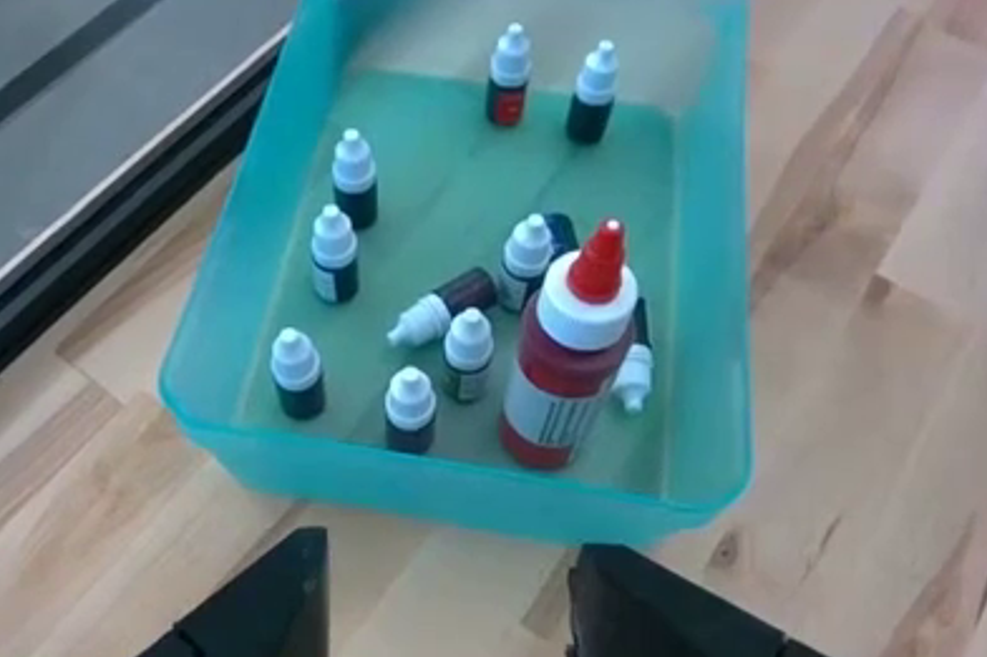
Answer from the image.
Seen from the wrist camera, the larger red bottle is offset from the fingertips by 4.6 cm right.
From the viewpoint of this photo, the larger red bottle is 24.0 cm away.
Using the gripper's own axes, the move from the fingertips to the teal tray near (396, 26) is 0.6 cm left, 10.4 cm up and 34.5 cm forward.
